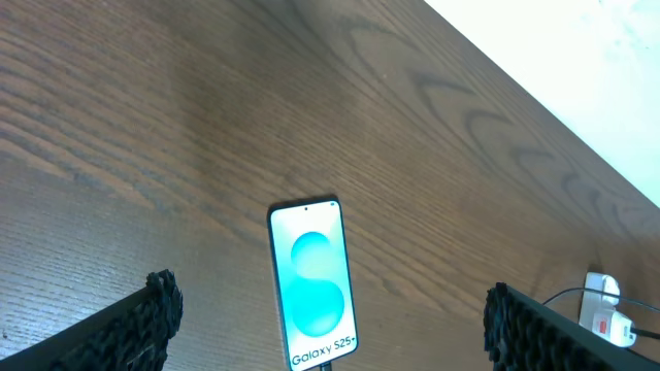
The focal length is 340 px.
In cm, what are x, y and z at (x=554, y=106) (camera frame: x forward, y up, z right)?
(52.7, 12.6, 35.1)

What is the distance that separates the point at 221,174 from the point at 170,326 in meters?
0.212

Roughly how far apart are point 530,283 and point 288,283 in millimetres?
385

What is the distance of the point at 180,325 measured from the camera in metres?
0.276

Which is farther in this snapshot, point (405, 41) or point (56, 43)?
point (405, 41)

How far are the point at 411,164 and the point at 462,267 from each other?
152 mm

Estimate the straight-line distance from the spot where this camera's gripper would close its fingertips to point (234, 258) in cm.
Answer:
22.3

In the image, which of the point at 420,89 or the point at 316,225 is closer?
the point at 316,225

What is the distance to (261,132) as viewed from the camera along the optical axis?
1.033ft

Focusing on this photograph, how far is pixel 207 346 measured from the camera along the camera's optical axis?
0.284 m

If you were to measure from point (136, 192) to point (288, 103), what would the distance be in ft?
0.508

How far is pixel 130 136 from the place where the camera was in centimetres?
26.5

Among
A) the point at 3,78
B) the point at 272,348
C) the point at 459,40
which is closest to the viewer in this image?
the point at 3,78

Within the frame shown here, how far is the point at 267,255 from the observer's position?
31.2 cm

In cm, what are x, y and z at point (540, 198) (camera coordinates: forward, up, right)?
(51.6, -1.9, 32.2)

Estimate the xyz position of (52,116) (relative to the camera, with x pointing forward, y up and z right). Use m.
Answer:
(0.243, 0.051, -0.206)

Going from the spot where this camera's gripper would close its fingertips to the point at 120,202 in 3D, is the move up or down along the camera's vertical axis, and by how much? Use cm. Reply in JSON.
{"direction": "up", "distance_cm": 2.1}

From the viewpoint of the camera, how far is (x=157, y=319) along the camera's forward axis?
0.090 metres

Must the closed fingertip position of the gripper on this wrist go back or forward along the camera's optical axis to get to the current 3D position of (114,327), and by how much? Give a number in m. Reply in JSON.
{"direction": "back", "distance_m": 0.022}

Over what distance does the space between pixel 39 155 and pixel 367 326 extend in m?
0.326

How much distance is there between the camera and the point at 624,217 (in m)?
0.639

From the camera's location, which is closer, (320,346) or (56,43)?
(56,43)

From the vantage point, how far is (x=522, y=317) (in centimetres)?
8.2

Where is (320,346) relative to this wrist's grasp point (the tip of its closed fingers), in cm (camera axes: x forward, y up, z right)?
(22.7, -12.2, -1.1)

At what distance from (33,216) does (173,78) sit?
145 millimetres

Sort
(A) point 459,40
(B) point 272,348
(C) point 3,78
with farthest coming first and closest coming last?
(A) point 459,40 > (B) point 272,348 > (C) point 3,78

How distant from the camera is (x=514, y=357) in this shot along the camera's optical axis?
0.280ft
